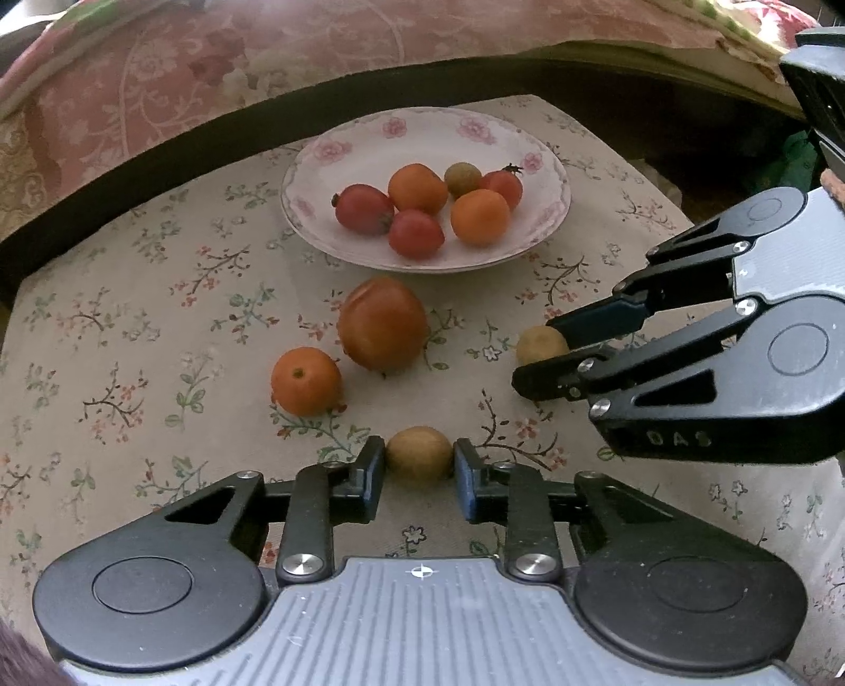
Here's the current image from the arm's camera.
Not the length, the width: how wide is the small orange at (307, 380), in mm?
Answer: 33 millimetres wide.
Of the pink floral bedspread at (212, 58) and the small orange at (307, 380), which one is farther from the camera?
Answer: That would be the pink floral bedspread.
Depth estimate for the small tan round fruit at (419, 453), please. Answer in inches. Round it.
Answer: It's 6 inches away.
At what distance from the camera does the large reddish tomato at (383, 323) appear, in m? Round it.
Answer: That's 0.17 metres.
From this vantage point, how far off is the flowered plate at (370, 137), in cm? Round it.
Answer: Maybe 27 centimetres.
